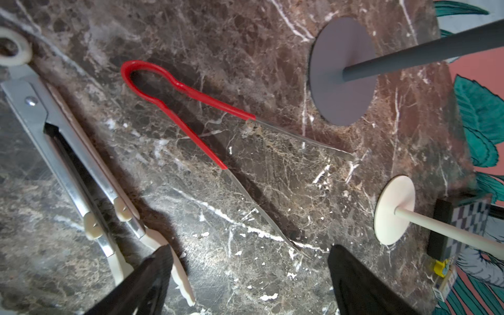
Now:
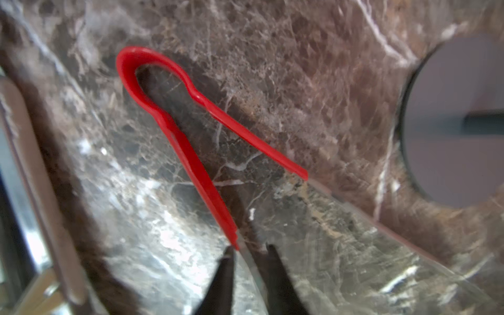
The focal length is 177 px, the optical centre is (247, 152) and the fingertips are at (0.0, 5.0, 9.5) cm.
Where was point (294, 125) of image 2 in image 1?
[246, 89]
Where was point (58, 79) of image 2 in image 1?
[80, 78]
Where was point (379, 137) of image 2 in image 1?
[298, 90]
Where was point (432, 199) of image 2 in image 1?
[332, 124]
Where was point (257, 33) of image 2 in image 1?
[213, 30]
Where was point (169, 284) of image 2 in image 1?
[187, 204]
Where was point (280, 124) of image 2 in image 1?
[238, 89]
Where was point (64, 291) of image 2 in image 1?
[130, 211]
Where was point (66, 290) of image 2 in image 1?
[131, 210]
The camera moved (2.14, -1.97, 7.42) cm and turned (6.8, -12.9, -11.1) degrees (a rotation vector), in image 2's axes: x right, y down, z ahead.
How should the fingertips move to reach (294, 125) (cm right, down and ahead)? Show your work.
Match in image 1: (246, 89)
Lens distortion: small, but non-square pixels can throw off triangulation
Depth by eye ~ 13.0 cm
Right of the camera = (x - centre x) * depth / focal length = (294 - 247) * 13.0 / 177 = 3.5 cm
Down from the camera = (y - centre y) * depth / focal length = (125 - 152) * 13.0 / 177 = -2.0 cm
Offset = (right, down, depth) - fingertips = (3.5, -2.0, 13.0) - (0.0, 5.0, 9.5) = (3.5, -7.0, 3.5) cm
Is that point where the fingertips would close? no
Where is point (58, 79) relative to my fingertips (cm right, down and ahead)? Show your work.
Match in image 1: (80, 78)
Lens distortion: small
Without the rotation = (80, 78) rotated by (-6.8, 12.9, 11.1) degrees = (159, 89)
Parallax in x = 159 - 58 = 101 px
Pixels from centre = 159 - 247 = -88 px
Depth = (focal length * move right - pixels from centre * move ahead) / parallax = (177 * 2.14 - (-88) * 7.42) / 101 = (378.78 - (-652.96)) / 101 = 1031.74 / 101 = 10.2 cm
Right of the camera ~ -11.0 cm
Down from the camera ~ -4.0 cm
Offset = (right, down, depth) - fingertips = (-11.0, -4.0, 10.2) - (0.0, 5.0, 9.5) = (-11.0, -9.0, 0.7) cm
Is that point where the fingertips would close? no
